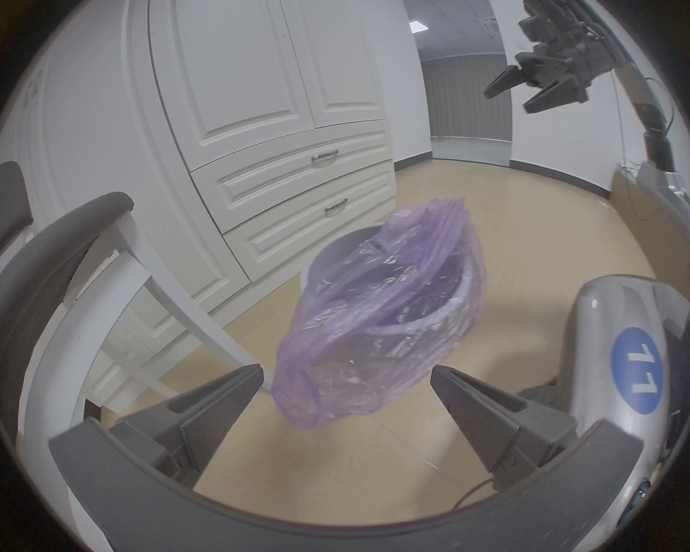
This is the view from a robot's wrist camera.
**Question:** At what distance from the camera does the surface at x=297, y=290 appear? Answer in cm. Number only.
**Answer:** 61.9

**Question:** am i right that the surface at x=240, y=338 is further from camera than the surface at x=378, y=115
(yes/no)
**Answer:** No.

**Question:** Now find how far the surface at x=336, y=223 is from the surface at x=378, y=115. Answer in cm. Number only.
**Answer:** 50.5

**Question:** Guess how far the surface at x=196, y=197 is from the lens. Answer in cm. Number only.
**Answer:** 36.6

**Question:** Give the depth of the surface at x=336, y=223 relative to the camera. Answer in cm. Number only.
**Answer:** 71.5

